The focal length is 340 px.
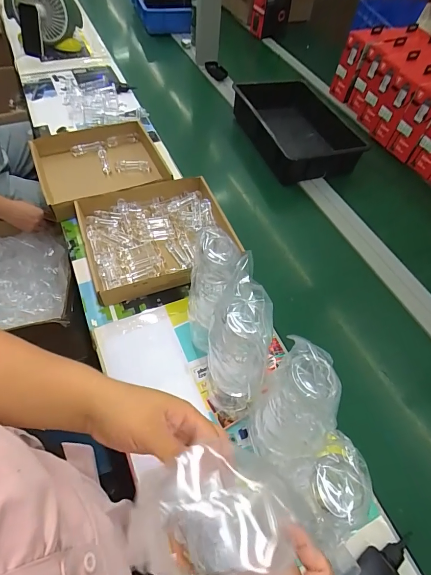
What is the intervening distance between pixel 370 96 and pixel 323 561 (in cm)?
132.9

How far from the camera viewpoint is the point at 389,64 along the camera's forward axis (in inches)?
42.19

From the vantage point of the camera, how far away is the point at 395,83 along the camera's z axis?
41.23 inches

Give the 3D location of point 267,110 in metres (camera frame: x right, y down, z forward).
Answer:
(0.179, -0.613, 1.188)

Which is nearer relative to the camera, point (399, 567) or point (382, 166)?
point (399, 567)

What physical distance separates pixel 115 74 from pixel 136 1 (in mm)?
601

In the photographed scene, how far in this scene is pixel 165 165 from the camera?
1.042 m

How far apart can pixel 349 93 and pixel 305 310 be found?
0.862 metres

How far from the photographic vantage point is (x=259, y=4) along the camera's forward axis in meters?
1.543

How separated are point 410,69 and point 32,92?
1211 millimetres

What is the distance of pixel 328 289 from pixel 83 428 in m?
0.810

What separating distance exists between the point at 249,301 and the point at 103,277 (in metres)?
0.479

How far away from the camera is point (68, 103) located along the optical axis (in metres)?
1.063

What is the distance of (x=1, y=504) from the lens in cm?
19.6

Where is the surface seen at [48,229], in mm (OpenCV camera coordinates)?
(-483, -166, 991)

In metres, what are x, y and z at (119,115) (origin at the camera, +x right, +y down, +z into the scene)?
(-0.290, -0.522, 1.039)

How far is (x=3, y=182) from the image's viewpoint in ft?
3.636

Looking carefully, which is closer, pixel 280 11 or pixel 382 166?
pixel 382 166

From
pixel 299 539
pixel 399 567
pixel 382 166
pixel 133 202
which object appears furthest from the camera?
pixel 382 166

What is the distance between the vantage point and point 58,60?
1263mm

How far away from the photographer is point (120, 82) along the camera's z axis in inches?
47.24

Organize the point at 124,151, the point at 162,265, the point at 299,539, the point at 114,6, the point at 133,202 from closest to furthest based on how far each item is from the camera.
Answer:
1. the point at 299,539
2. the point at 162,265
3. the point at 133,202
4. the point at 124,151
5. the point at 114,6

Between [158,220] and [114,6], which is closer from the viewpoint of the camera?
[158,220]
